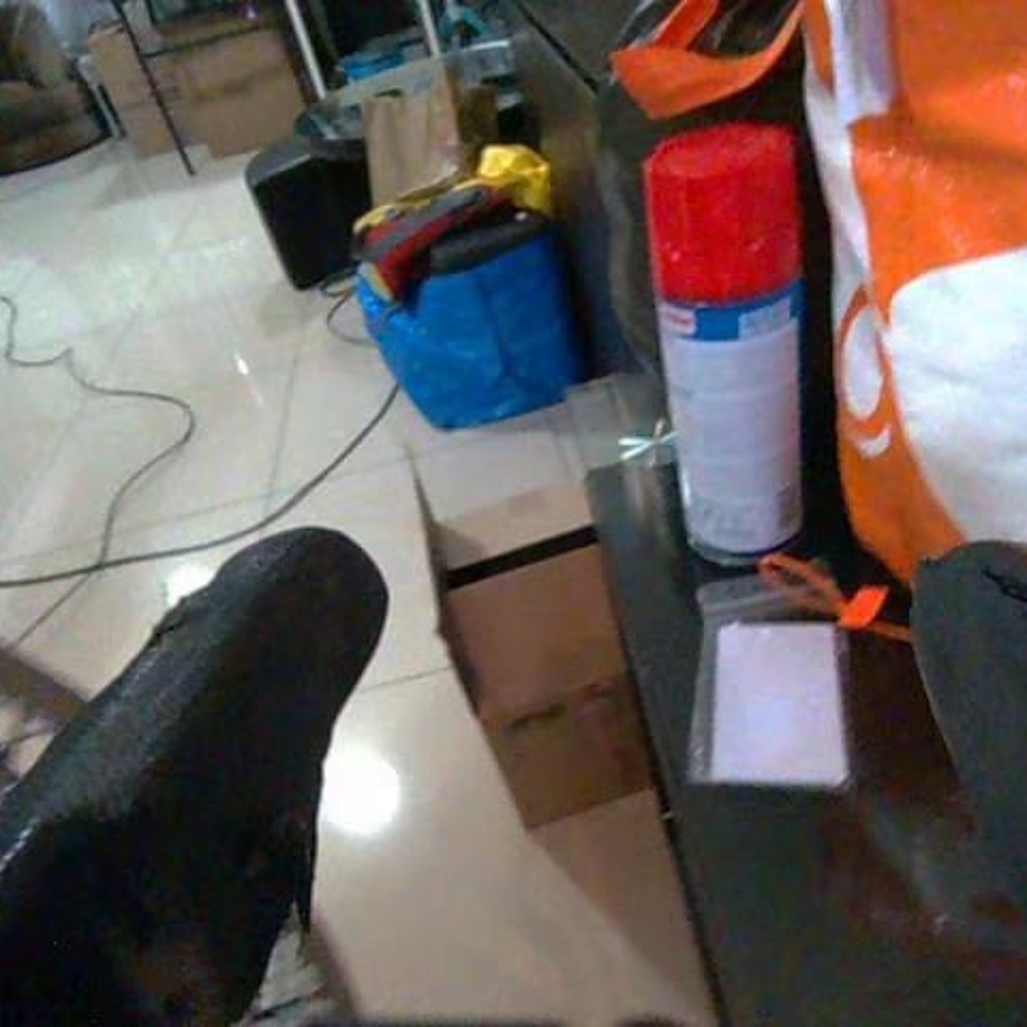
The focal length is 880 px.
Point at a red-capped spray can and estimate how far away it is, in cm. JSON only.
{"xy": [717, 182], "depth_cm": 30.5}
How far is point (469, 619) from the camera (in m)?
0.891
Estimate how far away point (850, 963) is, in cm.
28.4
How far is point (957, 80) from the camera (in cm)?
22.0
